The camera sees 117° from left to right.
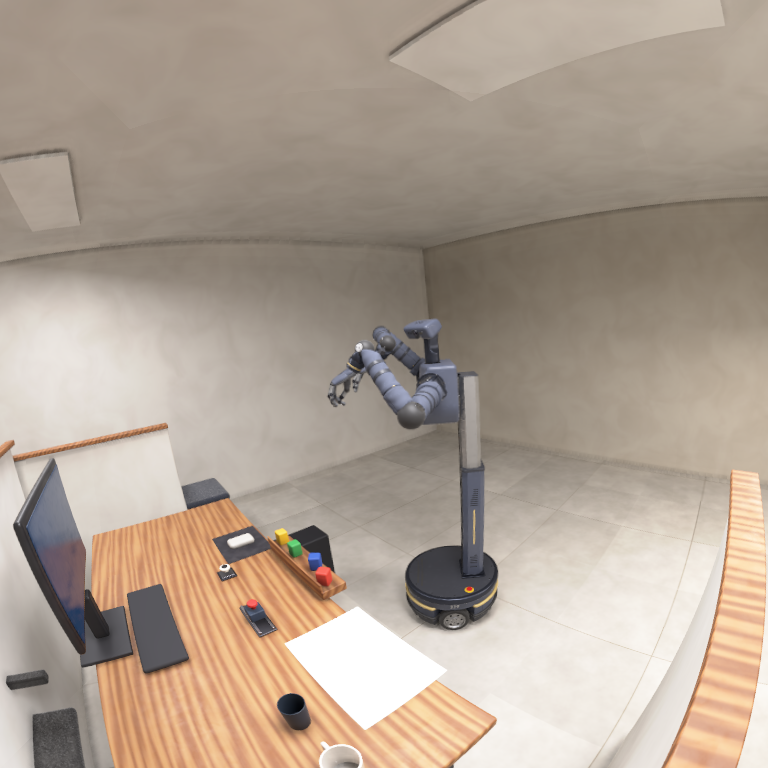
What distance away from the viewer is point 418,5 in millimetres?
772

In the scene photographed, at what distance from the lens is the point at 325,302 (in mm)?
4280

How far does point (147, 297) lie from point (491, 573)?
3.567 m

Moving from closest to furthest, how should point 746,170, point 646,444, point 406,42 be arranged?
point 406,42 → point 746,170 → point 646,444

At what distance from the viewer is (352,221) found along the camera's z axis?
3490 mm

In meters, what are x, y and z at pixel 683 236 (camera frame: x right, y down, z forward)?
(2.846, -1.402, 2.593)

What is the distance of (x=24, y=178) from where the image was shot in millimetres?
1081

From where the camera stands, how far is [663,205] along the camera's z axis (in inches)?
104.88

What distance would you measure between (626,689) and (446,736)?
4.015 feet

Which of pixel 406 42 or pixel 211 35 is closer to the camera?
pixel 211 35

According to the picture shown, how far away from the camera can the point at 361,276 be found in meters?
4.582

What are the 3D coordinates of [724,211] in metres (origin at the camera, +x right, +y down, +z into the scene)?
(3.133, -1.587, 2.193)

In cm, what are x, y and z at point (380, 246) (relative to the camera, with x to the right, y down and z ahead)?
(-4.6, -181.1, 474.1)

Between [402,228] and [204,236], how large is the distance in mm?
2112

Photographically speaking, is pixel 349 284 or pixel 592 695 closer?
pixel 592 695

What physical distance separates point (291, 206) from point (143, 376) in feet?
6.730

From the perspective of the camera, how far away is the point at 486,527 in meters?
2.783

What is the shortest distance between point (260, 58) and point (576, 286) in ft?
12.045

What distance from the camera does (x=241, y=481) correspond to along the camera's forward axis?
3.738 m

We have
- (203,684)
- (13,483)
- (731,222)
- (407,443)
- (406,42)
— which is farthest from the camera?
(407,443)

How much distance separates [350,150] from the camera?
1.917 m

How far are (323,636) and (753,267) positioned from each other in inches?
161.94
